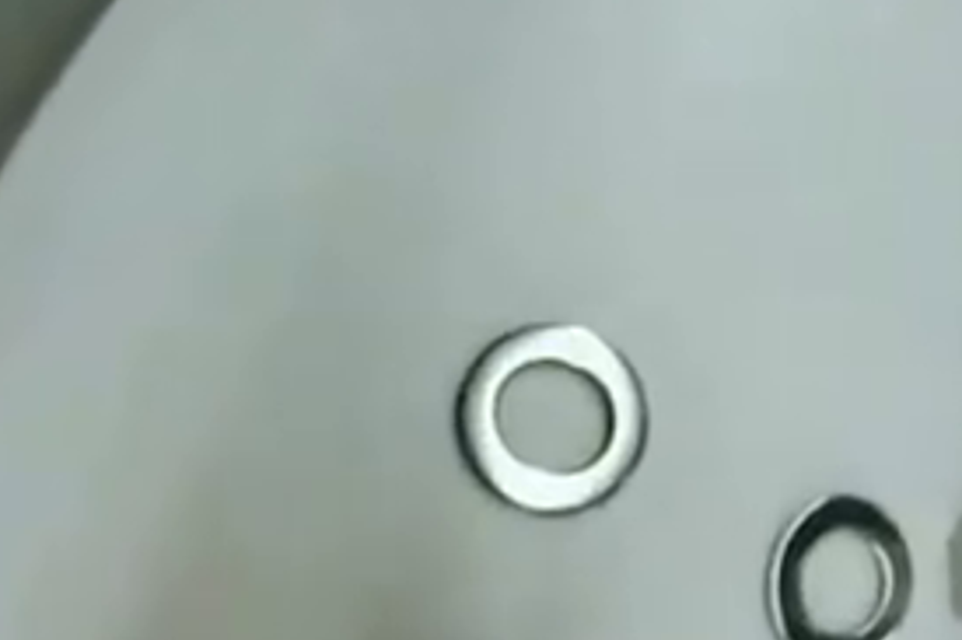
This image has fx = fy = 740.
Tell me the width of the small washer at pixel [547, 347] in the real world. Measure in cm.
~3.5cm.

